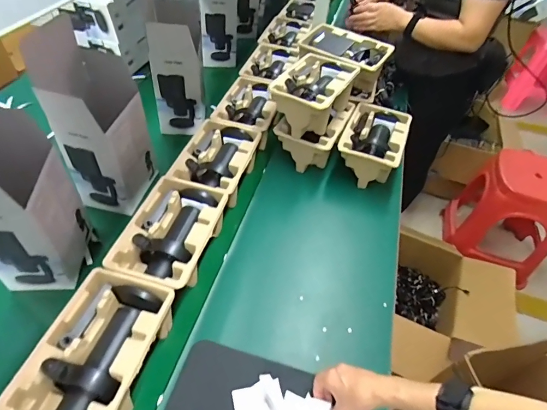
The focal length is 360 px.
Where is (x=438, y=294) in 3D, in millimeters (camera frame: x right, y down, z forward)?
(653, 354, 1432)

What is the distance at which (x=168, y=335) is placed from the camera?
0.639 m

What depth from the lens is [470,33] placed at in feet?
3.096

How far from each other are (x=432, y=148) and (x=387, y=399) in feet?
4.741

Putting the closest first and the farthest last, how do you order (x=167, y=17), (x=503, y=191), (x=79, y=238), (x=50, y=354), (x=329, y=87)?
(x=50, y=354) → (x=79, y=238) → (x=329, y=87) → (x=167, y=17) → (x=503, y=191)

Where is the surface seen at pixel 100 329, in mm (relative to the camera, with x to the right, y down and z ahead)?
(-267, 192, 556)

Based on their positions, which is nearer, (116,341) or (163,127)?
(116,341)

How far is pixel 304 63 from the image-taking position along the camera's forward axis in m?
0.899

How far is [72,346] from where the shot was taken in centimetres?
51.5

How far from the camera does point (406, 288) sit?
1.507 metres

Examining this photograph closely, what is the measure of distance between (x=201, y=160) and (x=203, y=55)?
2.053ft

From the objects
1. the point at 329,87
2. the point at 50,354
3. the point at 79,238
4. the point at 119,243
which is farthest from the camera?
the point at 329,87

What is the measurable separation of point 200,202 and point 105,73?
347mm

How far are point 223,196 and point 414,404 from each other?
1.547 feet

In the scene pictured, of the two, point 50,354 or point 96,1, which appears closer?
point 50,354

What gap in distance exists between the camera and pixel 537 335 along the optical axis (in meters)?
1.483

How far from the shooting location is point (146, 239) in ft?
2.139

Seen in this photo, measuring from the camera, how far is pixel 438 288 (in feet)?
4.970

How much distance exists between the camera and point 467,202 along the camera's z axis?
1.692 m

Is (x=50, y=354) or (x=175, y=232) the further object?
(x=175, y=232)

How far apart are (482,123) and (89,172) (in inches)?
77.74

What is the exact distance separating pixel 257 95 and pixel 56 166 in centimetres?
58.5

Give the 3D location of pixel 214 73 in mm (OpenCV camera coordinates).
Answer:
(-216, -486, 1330)
